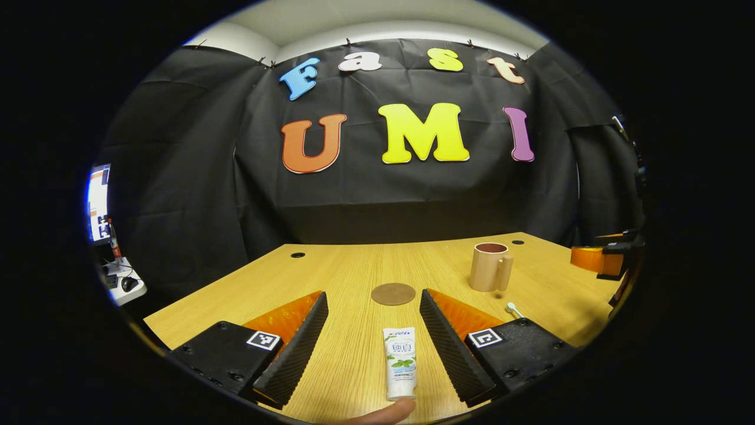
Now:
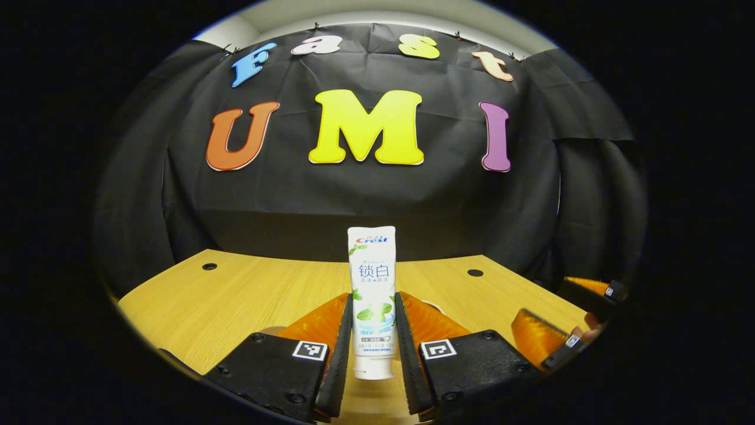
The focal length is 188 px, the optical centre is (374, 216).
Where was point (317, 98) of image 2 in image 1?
[380, 111]
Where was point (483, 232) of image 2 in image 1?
[521, 212]
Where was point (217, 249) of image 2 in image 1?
[295, 243]
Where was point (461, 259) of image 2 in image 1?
[506, 236]
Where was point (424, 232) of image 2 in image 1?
[476, 214]
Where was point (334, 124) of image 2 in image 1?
[399, 133]
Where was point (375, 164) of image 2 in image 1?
[434, 162]
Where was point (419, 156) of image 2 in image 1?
[466, 154]
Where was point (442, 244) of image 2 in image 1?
[491, 222]
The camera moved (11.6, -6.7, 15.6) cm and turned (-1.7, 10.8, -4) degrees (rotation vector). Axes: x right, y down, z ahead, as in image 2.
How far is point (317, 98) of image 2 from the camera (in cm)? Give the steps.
In image 1: (380, 111)
Lens distortion: too large to triangulate
Estimated depth ≈ 48.7 cm
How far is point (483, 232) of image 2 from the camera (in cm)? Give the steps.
In image 1: (521, 212)
Lens distortion: too large to triangulate
Estimated depth ≈ 61.0 cm
